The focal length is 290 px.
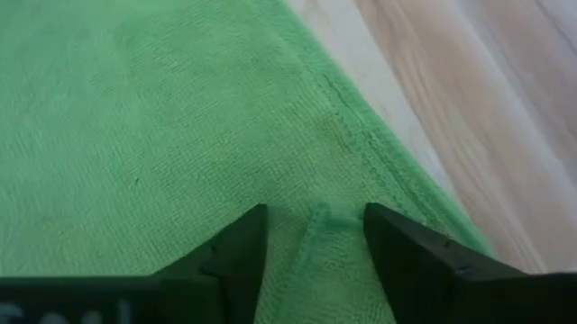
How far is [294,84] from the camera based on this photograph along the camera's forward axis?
125 millimetres

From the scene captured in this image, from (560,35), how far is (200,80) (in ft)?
0.540

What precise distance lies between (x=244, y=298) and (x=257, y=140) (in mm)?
61

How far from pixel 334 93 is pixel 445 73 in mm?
53

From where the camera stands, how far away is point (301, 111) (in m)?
0.122

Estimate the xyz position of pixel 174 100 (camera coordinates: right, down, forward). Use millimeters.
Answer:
(-49, -27, 125)

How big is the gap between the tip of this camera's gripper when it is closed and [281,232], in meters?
0.015

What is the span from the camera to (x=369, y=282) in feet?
0.352

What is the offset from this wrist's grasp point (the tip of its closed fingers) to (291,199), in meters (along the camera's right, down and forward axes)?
(-0.010, -0.005, 0.004)

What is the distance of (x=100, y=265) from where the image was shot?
11.1 centimetres

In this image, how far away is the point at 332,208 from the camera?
112 mm

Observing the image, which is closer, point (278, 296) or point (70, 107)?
point (278, 296)

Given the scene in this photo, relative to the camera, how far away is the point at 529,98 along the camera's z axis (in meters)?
0.127

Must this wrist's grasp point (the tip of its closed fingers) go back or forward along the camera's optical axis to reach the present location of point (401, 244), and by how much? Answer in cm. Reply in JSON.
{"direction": "back", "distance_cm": 2.5}

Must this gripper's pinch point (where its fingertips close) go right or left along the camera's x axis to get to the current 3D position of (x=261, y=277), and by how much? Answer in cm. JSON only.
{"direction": "left", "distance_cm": 2.1}

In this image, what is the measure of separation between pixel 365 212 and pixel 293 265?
3.3cm

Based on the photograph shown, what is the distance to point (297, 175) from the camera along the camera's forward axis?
0.381 ft

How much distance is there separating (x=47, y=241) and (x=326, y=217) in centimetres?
11.0

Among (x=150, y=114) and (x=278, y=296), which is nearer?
(x=278, y=296)

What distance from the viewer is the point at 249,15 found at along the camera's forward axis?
0.440 feet

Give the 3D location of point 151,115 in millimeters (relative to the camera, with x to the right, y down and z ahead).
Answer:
(-59, -20, 124)

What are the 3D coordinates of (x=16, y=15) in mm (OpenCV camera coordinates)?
(-126, -68, 134)

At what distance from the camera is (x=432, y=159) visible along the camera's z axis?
0.123 meters

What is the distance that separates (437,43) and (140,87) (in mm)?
136
